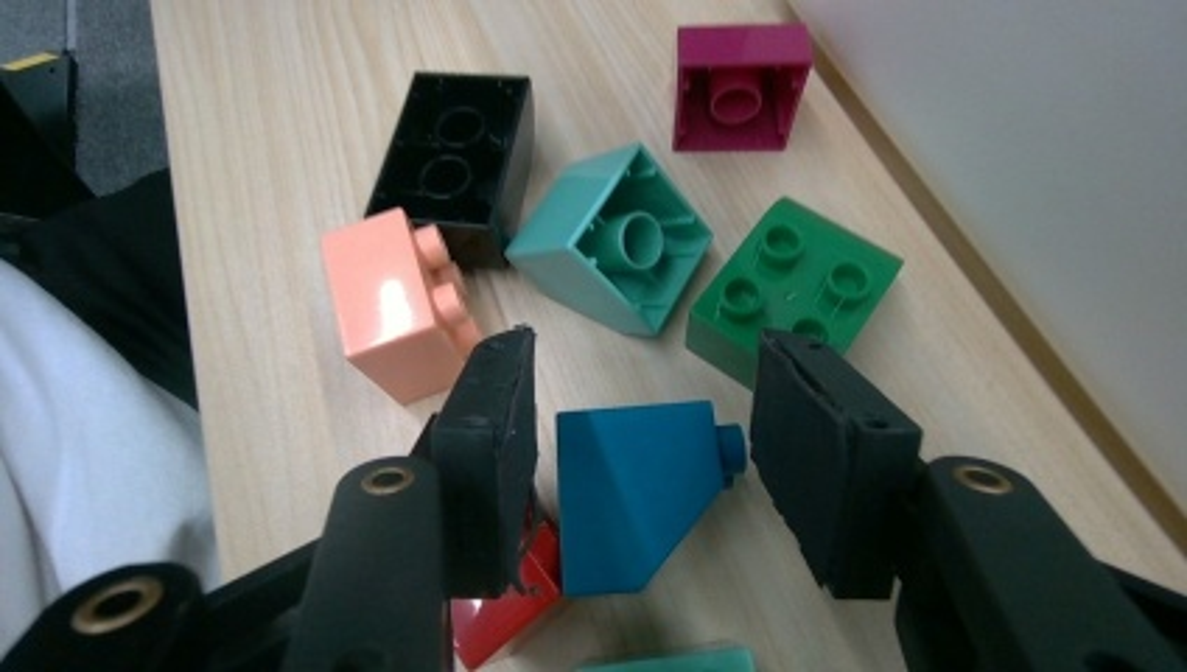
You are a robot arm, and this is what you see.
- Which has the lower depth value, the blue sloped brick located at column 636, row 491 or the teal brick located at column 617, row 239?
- the blue sloped brick
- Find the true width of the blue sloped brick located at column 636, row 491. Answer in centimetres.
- 2.6 centimetres
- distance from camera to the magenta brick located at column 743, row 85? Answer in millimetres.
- 151 millimetres
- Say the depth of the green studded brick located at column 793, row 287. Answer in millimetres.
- 132 millimetres
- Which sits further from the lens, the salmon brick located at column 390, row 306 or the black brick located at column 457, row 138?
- the black brick
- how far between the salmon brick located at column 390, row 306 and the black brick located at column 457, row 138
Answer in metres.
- 0.060 metres
